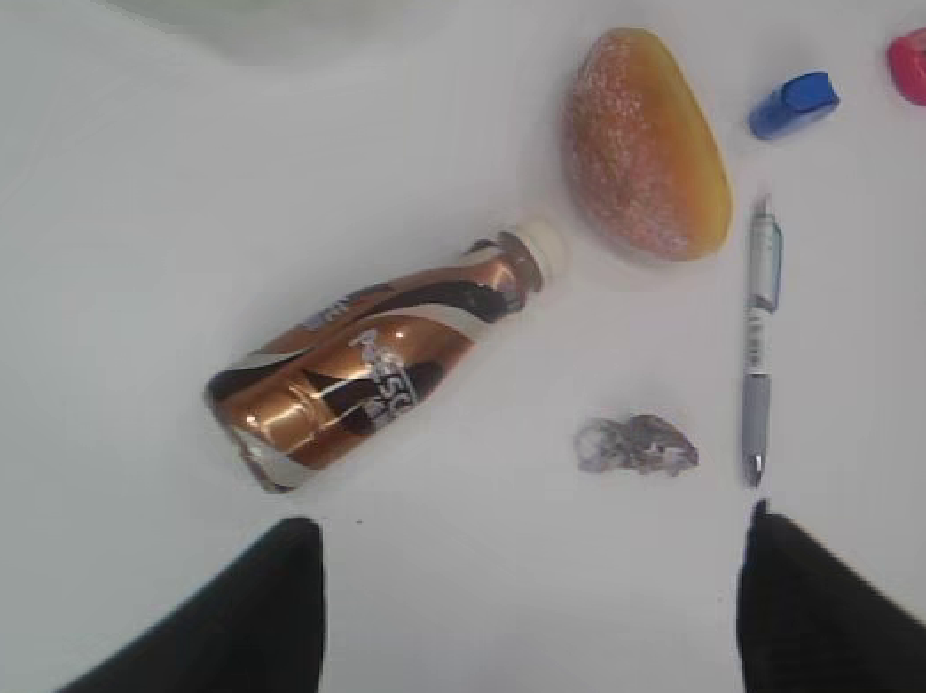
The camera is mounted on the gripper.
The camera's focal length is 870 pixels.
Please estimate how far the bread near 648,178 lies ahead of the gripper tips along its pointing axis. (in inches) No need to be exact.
About 11 inches.

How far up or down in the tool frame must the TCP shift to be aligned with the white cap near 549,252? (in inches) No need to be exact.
It's 1 inch down.

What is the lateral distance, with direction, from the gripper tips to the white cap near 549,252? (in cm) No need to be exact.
1 centimetre to the right.

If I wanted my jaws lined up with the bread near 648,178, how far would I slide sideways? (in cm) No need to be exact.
5 centimetres to the right.

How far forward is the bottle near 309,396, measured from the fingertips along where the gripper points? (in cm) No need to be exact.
About 21 centimetres.

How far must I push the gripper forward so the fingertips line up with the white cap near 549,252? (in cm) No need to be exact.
About 28 centimetres.

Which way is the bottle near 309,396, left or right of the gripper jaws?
Left.

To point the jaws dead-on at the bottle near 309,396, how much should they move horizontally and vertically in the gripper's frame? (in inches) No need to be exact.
Shift 3 inches to the left and 3 inches down.

